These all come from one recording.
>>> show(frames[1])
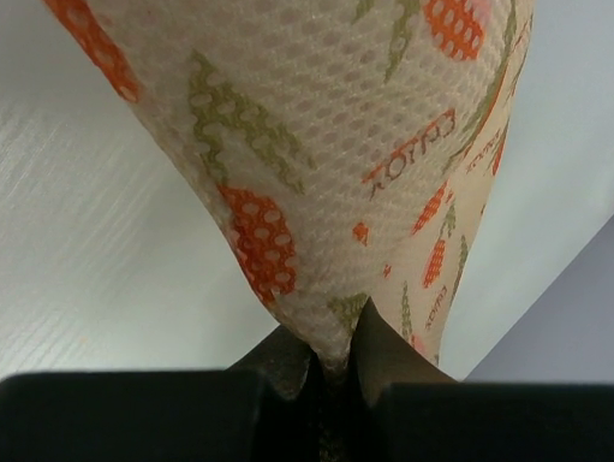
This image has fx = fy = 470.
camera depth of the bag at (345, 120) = 83mm
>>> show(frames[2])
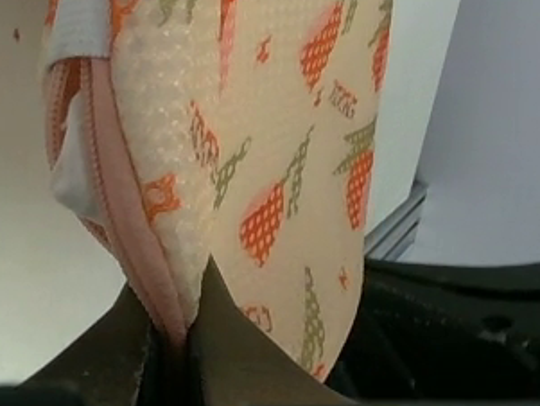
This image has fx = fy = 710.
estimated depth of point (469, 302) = 241mm
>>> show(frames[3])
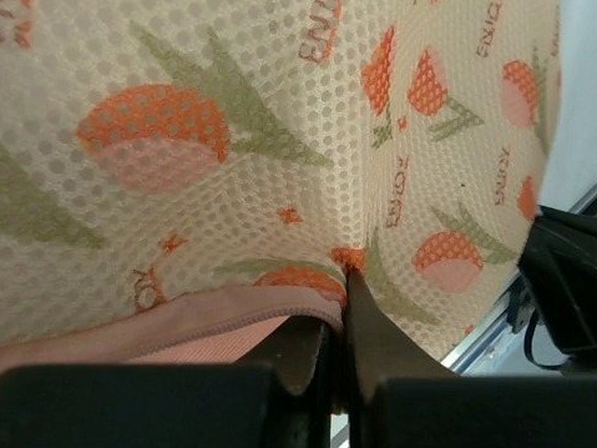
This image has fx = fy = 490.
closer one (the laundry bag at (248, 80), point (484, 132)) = the laundry bag at (248, 80)
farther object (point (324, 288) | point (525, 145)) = point (525, 145)
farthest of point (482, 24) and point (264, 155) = point (482, 24)
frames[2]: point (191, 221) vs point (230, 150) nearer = point (191, 221)
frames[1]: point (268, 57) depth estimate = 71mm
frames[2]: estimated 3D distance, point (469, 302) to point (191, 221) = 162mm
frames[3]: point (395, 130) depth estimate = 146mm
